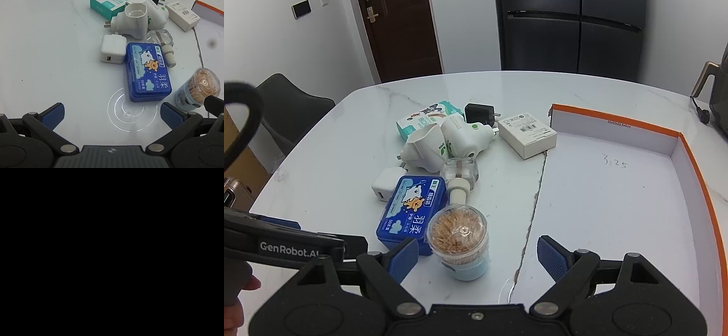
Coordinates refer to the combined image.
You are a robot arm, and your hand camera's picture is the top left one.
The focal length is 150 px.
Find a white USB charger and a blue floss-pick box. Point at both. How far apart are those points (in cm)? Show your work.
White USB charger: at (112, 48), depth ≈ 22.3 cm
Blue floss-pick box: at (146, 71), depth ≈ 20.3 cm
Difference in the image plane ≈ 5.8 cm
Depth difference = 22.3 − 20.3 = 2.0 cm
Total distance = √(difference in the image plane² + depth difference²) = √(5.8² + 2.0²) = 6.1 cm
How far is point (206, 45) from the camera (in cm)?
28.2
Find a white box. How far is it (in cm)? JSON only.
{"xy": [182, 15], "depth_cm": 28.7}
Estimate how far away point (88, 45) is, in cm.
25.4
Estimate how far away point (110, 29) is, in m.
0.277
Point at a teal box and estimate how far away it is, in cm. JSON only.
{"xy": [111, 1], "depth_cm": 27.7}
